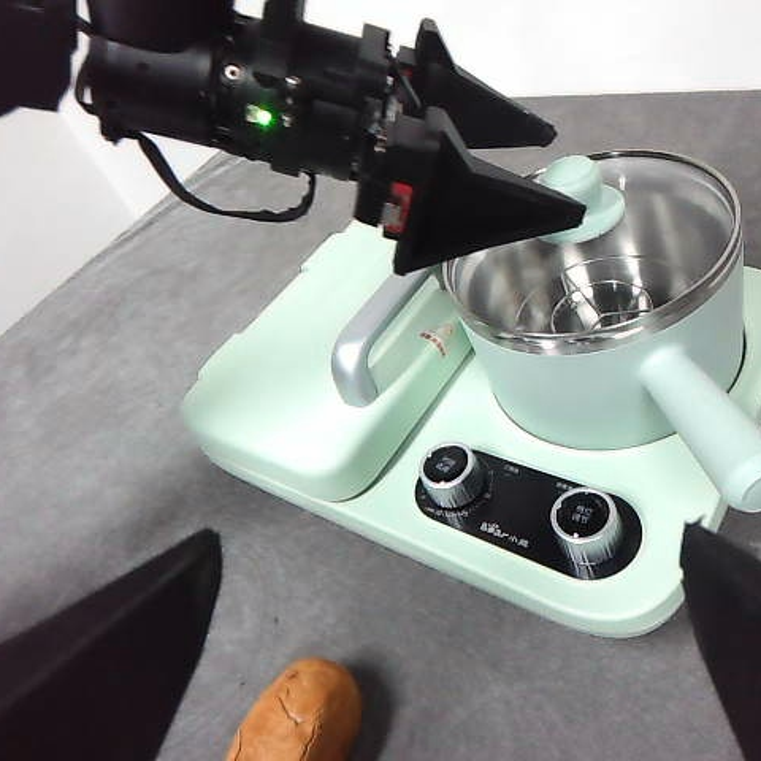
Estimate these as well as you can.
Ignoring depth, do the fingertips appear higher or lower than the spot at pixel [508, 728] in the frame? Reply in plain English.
The fingertips are higher in the frame.

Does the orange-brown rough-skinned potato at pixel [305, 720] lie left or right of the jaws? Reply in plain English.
Relative to the end effector, the orange-brown rough-skinned potato at pixel [305, 720] falls on the left.

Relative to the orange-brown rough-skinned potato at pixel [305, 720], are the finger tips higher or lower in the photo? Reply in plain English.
In the photo, the finger tips appear higher than the orange-brown rough-skinned potato at pixel [305, 720].

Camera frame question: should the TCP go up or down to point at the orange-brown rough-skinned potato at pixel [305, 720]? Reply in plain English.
For the fingers to point right at the orange-brown rough-skinned potato at pixel [305, 720], the wrist-cam view says move down.

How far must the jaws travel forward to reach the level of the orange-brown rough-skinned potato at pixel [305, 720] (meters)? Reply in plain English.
The forward offset of the orange-brown rough-skinned potato at pixel [305, 720] from the gripper's fingertips along the gripper's axis is 0.165 metres.

